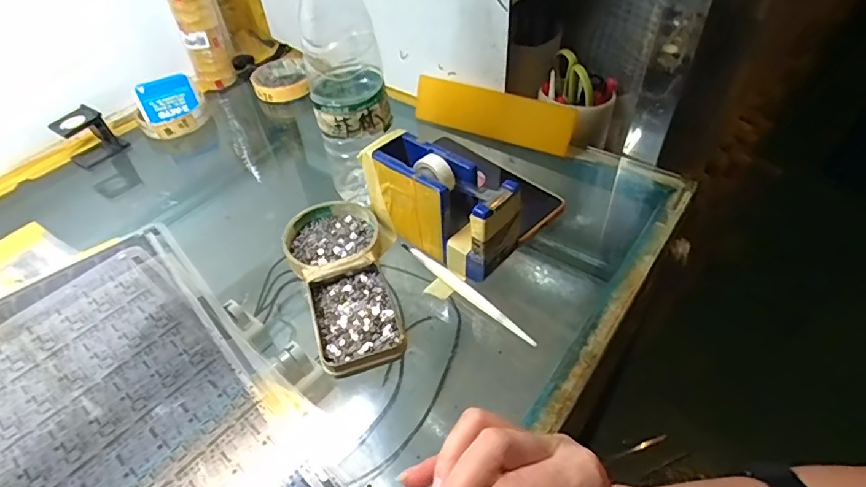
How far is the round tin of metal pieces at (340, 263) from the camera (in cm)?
42.5
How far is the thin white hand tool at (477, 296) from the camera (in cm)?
39.1
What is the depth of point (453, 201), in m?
0.38
